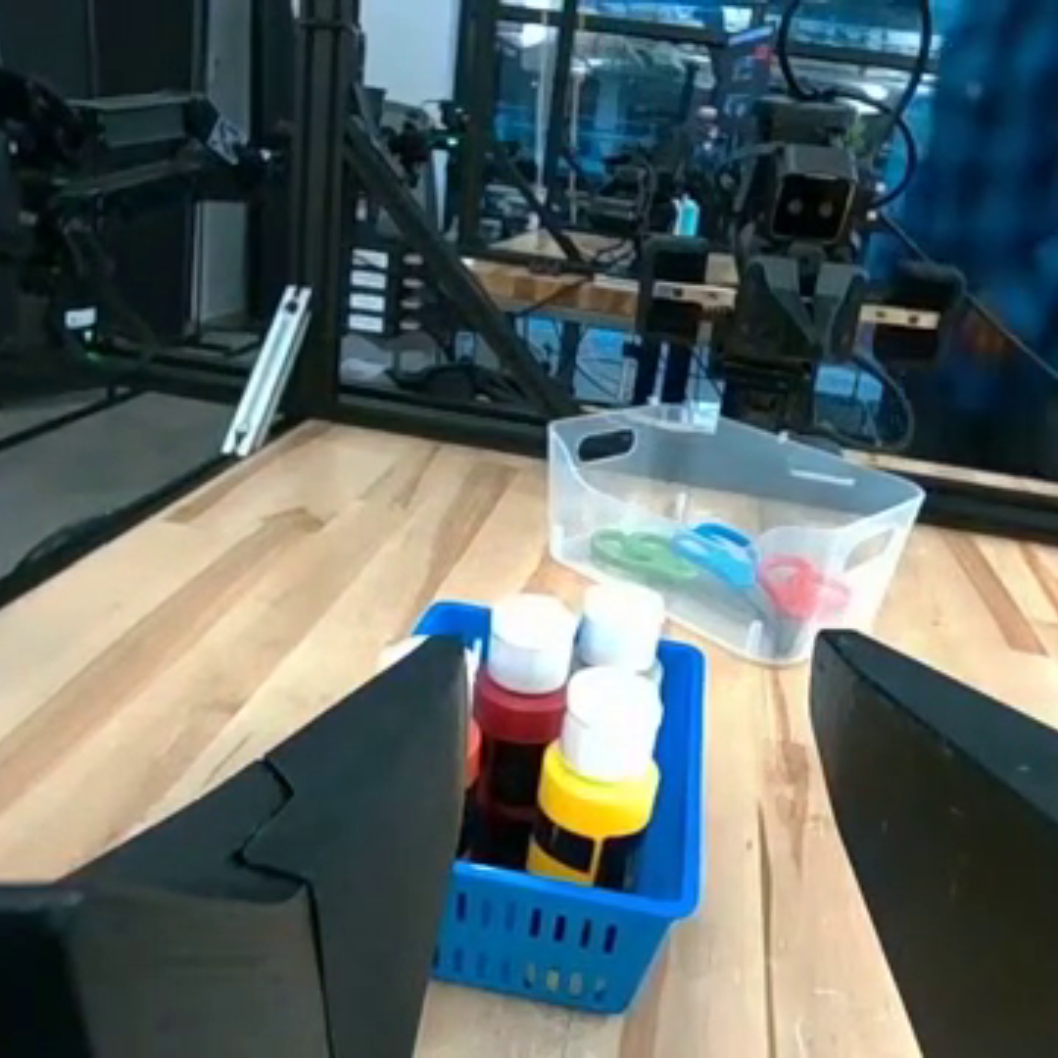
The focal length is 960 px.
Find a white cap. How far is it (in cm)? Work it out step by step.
Pixel: (533, 621)
Endpoints: (524, 695), (537, 595)
Span in the image = √((537 − 524)² + (695 − 595)²) = 101 px
Actual span ≈ 3.2 cm
Distance = focal length × actual span ÷ span in the image = 960 × 3.2 ÷ 101 = 30.4 cm
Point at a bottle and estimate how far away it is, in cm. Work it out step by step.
Pixel: (598, 789)
Endpoints: (545, 767), (656, 785)
Span in the image = √((656 − 545)² + (785 − 767)²) = 112 px
Actual span ≈ 3.2 cm
Distance = focal length × actual span ÷ span in the image = 960 × 3.2 ÷ 112 = 27.4 cm
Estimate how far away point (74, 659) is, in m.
0.426
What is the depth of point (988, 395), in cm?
93.6
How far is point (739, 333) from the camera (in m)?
0.560
